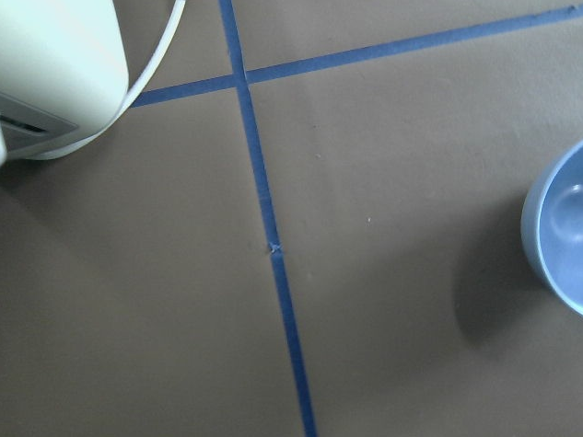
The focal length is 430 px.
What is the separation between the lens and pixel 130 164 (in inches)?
13.02

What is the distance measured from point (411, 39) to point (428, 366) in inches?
10.13

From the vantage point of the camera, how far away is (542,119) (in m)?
0.335

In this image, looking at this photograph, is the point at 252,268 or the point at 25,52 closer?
the point at 25,52

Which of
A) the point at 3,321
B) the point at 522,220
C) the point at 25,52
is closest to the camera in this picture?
the point at 25,52

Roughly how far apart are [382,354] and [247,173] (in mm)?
179

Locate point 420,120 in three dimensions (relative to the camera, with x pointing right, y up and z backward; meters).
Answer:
(0.100, 0.077, -0.333)

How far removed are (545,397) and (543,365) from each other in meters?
0.027

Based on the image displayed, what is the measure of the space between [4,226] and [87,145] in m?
0.090

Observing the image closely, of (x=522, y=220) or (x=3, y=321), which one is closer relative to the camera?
(x=522, y=220)

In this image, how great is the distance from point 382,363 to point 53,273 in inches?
10.52

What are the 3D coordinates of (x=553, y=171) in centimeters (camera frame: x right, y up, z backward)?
(17.3, 3.1, -28.1)

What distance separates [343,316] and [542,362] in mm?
165

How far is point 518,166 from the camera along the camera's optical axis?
336 mm

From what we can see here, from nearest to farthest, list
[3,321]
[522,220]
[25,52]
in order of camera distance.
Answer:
1. [25,52]
2. [522,220]
3. [3,321]

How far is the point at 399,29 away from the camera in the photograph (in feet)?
1.085

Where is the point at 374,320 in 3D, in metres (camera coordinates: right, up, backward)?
(0.066, -0.081, -0.338)

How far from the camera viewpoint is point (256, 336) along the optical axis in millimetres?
337

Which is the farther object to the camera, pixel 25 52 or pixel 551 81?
pixel 551 81

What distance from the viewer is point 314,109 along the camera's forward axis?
1.089 ft

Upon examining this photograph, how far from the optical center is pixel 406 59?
33.1cm

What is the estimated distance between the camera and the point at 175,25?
326 millimetres

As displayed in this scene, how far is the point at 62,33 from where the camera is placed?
21.4 cm
